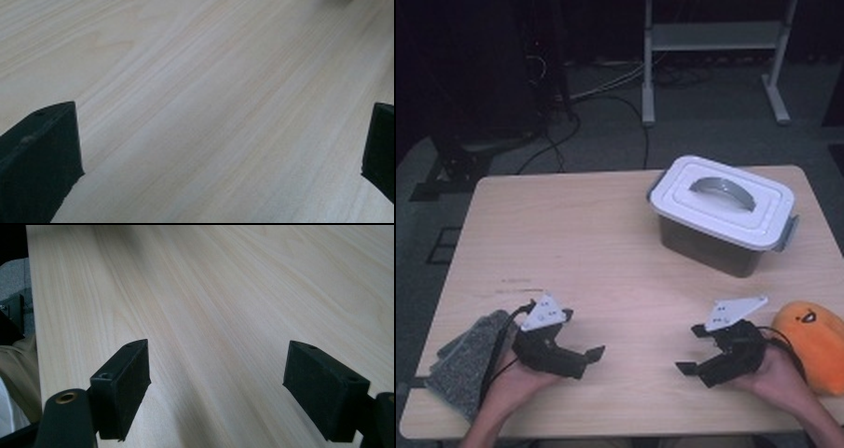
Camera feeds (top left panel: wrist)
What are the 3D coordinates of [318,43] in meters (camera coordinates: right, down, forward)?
(0.084, -0.047, 0.213)

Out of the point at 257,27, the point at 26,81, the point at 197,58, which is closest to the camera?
the point at 26,81

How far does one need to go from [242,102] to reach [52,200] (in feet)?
0.391

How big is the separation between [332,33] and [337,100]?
6.2 cm

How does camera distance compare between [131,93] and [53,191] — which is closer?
[53,191]

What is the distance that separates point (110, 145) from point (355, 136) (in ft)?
0.434

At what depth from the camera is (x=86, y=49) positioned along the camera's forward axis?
0.186 m

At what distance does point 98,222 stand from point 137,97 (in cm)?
6.6

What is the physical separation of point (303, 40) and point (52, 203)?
18.8cm

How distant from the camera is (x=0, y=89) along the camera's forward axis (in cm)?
16.4

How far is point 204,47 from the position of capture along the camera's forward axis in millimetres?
198

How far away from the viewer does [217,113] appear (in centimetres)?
17.1

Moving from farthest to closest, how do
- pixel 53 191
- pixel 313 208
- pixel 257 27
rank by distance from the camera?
pixel 257 27
pixel 313 208
pixel 53 191

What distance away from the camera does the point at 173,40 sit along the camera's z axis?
7.81 inches

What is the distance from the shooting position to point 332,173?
0.159 m

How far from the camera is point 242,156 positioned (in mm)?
158

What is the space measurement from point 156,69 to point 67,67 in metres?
0.051

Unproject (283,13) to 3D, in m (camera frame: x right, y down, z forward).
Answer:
(0.064, -0.073, 0.227)

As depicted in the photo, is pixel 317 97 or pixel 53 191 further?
pixel 317 97

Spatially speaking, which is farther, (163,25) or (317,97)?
(163,25)

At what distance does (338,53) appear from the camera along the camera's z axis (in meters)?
0.209

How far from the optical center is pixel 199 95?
0.177m

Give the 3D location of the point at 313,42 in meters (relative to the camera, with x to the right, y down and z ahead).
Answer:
(0.081, -0.048, 0.213)
